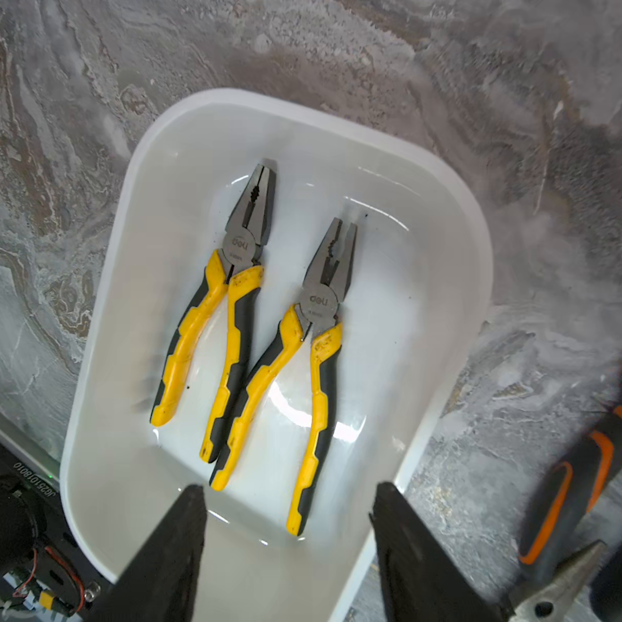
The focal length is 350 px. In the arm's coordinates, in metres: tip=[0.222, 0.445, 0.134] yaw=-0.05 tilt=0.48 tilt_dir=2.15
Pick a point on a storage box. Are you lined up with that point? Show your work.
Storage box: pixel (482, 252)
Where the gripper would land: (354, 381)
Offset right in the image ~ 0.053 m
Offset up in the image ~ 0.067 m
Image right, in the arm's axes = (cos(yaw), sin(yaw)) = (cos(-0.05), sin(-0.05)) = (0.999, -0.050)
Image up, in the arm's axes = (-sin(yaw), cos(yaw)) = (0.050, 0.999)
Move = offset right * image right + offset up * image up = 0.053 * (0.999, -0.050) + 0.067 * (0.050, 0.999) = (0.056, 0.064) m
Goal = tip + move = (0.222, 0.445) + (0.056, 0.064) = (0.278, 0.509) m
Length of the move = sqrt(0.056**2 + 0.064**2) = 0.085 m
Lined up (within 0.02 m)? 0.085 >= 0.02, so no
